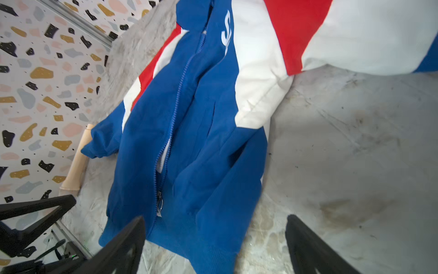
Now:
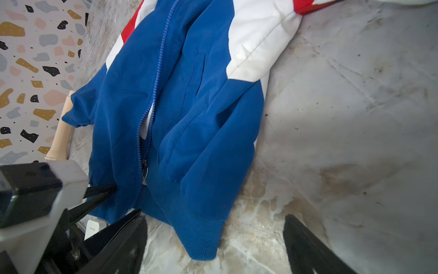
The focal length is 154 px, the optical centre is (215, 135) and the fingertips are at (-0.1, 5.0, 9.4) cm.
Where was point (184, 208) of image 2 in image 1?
[200, 240]
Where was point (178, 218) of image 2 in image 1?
[194, 250]
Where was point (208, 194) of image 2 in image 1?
[222, 227]
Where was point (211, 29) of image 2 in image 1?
[220, 82]
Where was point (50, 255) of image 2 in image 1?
out of view
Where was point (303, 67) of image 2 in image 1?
[298, 114]
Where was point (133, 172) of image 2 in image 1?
[148, 204]
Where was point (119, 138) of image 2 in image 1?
[137, 172]
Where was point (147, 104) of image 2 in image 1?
[164, 141]
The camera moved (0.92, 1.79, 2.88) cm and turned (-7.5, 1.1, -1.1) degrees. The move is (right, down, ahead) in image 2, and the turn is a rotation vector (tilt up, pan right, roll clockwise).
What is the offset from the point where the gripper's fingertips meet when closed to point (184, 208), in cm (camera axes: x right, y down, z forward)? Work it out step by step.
Same point in image 1: (200, 240)
Lens distortion: small, but non-square pixels can throw off triangulation
Estimated depth ≈ 16.4 cm
Right of the camera ≈ -3.3 cm
Down from the camera ≈ 7.2 cm
From the fingertips = (right, down, depth) - fingertips = (-3.3, 7.2, 16.4) - (-0.1, 5.0, 9.4) = (-3.2, 2.2, 7.0) cm
Between the fingers? no
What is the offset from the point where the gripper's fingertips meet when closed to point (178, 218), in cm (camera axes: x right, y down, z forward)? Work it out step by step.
Same point in image 1: (194, 250)
Lens distortion: small
Corrected for the turn = (194, 250) rotated by (7.5, -1.1, 1.1) degrees = (191, 221)
Parallax in x = 191 - 178 = 13 px
Pixels from centre = 191 - 215 = -24 px
Depth = (focal length × move right - pixels from centre × move ahead) / parallax = (154 × 0.92 - (-24) × 2.88) / 13 = (141.68 - (-69.12)) / 13 = 210.8 / 13 = 16.2 cm
Right of the camera ≈ -3.9 cm
Down from the camera ≈ 8.1 cm
From the fingertips = (right, down, depth) - fingertips = (-3.9, 8.1, 16.2) - (-0.1, 5.0, 9.4) = (-3.8, 3.1, 6.8) cm
Between the fingers? no
